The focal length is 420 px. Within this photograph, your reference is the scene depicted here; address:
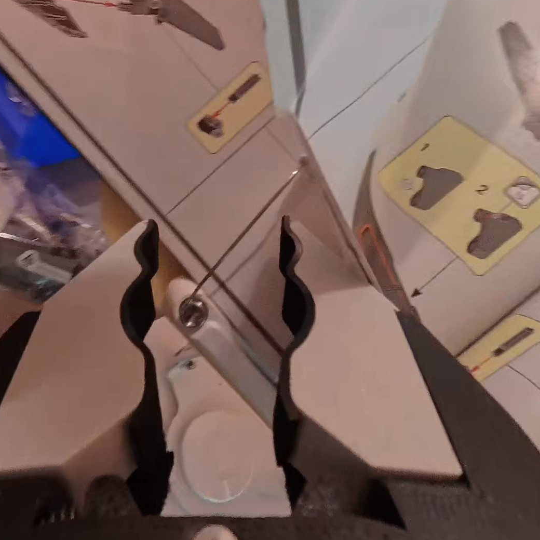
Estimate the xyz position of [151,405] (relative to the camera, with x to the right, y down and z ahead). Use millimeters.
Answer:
(-21, 23, 71)

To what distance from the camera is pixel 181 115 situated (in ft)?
0.512

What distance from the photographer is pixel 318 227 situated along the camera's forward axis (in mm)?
154

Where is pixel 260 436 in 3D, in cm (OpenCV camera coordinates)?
(-1.1, 13.5, 34.7)

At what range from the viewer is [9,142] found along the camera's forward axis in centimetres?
30.2

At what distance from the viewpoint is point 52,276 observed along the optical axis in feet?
0.947

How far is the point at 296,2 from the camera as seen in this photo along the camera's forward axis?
0.209 ft

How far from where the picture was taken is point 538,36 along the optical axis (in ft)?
0.538

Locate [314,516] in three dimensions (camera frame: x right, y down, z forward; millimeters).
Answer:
(5, 32, 57)

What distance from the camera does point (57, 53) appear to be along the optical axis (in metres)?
0.147

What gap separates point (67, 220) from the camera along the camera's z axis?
12.44 inches

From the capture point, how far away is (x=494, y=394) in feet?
0.452

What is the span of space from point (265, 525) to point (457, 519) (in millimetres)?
27

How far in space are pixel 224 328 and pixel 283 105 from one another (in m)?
0.096
